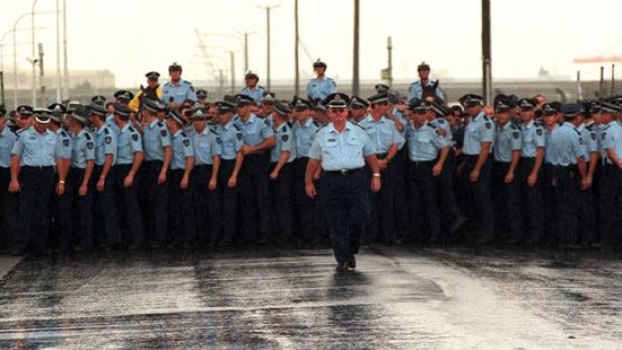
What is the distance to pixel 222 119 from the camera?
2272 cm

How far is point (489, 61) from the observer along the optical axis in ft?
123

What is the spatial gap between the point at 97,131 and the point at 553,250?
6024mm

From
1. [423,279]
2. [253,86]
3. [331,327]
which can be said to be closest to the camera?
[331,327]

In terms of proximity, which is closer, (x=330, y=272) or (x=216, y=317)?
(x=216, y=317)

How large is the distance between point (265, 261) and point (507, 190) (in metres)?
4.80

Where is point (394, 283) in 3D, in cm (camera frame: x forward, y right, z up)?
(1582, 76, -100)

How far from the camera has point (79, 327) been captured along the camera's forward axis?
43.0 ft

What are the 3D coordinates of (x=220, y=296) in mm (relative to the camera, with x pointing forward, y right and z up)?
(15142, -790, -1062)

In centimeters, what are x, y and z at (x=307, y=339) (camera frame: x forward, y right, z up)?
(1188, -2, -113)

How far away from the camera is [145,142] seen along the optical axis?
22603mm

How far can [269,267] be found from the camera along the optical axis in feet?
60.1

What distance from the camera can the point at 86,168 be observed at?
872 inches

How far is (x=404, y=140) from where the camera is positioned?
2273 centimetres

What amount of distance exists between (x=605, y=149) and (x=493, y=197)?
2.01 meters

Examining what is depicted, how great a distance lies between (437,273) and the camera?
16952 mm

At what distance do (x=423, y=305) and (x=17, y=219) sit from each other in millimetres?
9175

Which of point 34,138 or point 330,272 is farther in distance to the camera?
point 34,138

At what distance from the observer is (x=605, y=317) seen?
13.0 meters

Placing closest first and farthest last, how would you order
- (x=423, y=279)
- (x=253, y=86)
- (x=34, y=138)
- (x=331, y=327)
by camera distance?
1. (x=331, y=327)
2. (x=423, y=279)
3. (x=34, y=138)
4. (x=253, y=86)

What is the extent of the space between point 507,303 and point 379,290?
1.54 metres

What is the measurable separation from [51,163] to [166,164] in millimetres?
1488

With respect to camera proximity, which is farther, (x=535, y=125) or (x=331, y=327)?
(x=535, y=125)
